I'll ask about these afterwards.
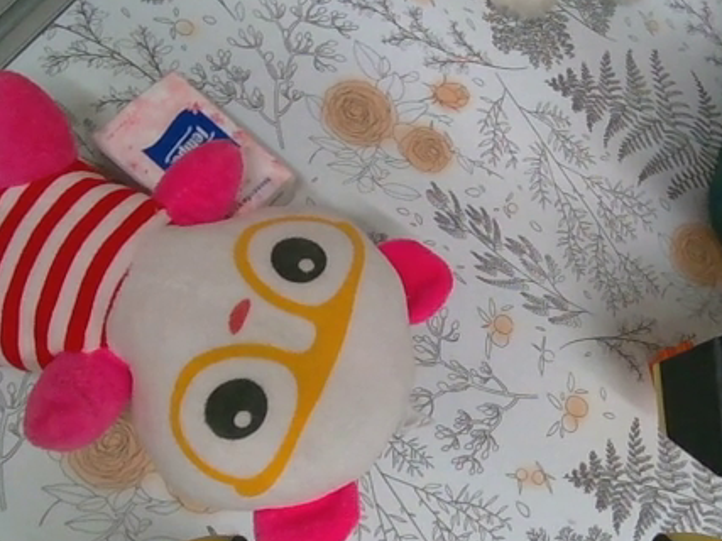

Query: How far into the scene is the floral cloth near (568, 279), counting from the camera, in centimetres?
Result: 35.4
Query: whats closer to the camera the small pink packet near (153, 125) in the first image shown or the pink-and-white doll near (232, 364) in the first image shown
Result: pink-and-white doll
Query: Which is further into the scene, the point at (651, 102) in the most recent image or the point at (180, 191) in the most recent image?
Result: point at (651, 102) in the most recent image
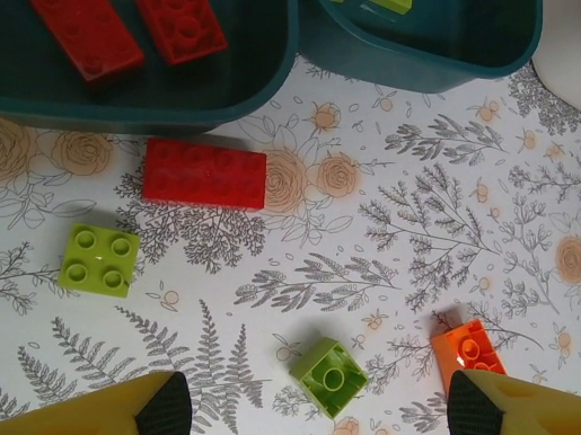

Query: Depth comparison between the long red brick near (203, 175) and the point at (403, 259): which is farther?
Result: point at (403, 259)
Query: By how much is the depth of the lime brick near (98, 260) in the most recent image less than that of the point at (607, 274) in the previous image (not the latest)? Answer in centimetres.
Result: 14.6
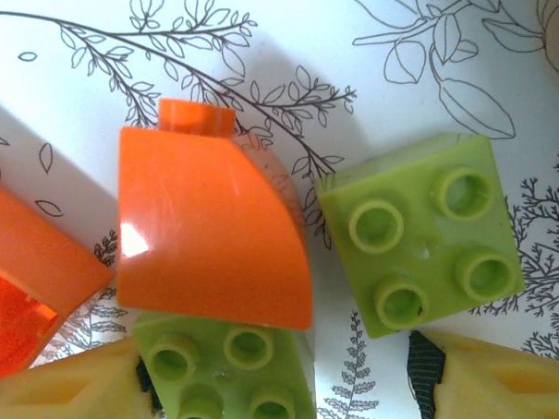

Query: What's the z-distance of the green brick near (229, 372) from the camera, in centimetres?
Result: 7.3
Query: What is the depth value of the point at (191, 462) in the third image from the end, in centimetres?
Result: 23.3
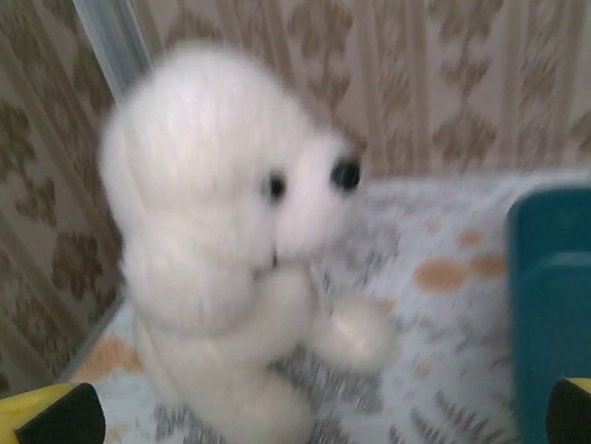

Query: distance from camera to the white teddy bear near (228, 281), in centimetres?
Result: 20.7
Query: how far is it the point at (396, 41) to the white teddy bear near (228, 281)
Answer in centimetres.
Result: 35.5
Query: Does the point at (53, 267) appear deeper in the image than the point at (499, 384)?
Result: yep
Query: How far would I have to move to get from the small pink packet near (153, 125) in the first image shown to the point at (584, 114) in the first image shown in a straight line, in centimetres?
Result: 24.3
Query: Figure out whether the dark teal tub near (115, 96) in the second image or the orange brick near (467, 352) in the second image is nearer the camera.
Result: dark teal tub
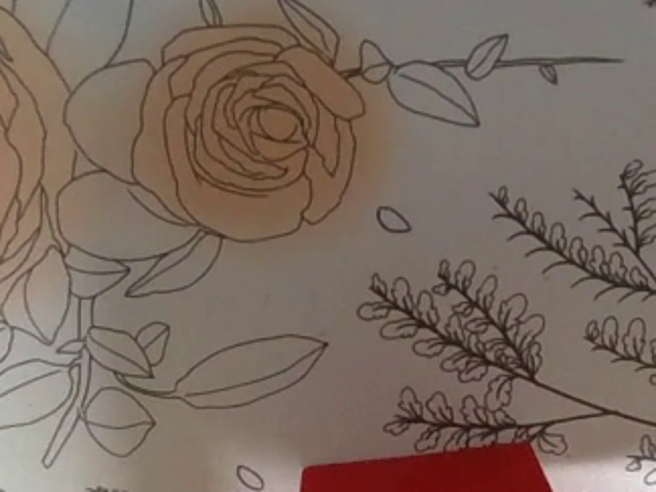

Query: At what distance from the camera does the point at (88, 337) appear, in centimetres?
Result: 10.4
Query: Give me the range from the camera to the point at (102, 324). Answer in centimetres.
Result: 10.3
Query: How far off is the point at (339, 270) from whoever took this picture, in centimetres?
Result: 10.1
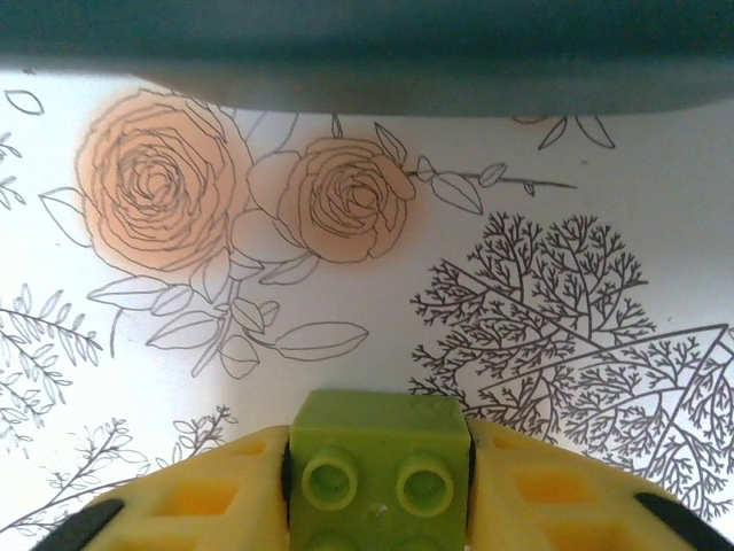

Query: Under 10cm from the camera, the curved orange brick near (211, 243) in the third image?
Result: yep
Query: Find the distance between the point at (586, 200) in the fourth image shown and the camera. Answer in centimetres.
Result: 31.6
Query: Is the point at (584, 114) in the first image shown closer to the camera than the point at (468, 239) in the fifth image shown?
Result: nope
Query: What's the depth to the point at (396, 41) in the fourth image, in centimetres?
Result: 46.2
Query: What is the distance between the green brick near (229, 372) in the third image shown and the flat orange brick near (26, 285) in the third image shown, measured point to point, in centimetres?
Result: 4.3
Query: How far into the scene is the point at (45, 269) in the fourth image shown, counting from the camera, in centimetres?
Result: 42.5
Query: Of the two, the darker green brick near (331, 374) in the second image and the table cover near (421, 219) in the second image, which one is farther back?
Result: table cover
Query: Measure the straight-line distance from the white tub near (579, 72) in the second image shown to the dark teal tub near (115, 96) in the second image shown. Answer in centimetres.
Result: 32.0
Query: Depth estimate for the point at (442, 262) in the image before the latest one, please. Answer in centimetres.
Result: 10.0
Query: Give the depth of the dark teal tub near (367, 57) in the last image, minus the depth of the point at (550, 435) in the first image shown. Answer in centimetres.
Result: -23.7
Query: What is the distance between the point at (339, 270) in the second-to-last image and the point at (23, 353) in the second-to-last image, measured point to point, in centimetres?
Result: 4.2
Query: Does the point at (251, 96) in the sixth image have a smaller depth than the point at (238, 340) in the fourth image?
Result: yep
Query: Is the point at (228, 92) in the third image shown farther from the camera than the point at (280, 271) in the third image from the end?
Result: nope
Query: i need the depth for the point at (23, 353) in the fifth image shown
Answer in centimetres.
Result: 10.5
